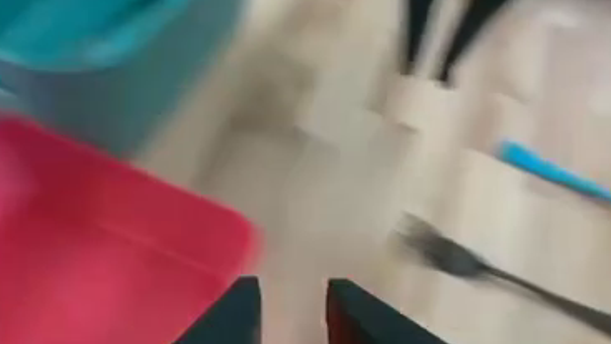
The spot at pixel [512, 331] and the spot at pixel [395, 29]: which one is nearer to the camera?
spot at pixel [512, 331]

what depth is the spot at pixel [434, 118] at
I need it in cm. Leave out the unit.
45.3

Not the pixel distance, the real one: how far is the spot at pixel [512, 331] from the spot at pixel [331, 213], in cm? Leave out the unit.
13.8

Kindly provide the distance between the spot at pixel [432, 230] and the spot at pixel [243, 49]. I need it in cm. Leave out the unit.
21.7

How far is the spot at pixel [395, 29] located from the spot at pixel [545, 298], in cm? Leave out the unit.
26.7

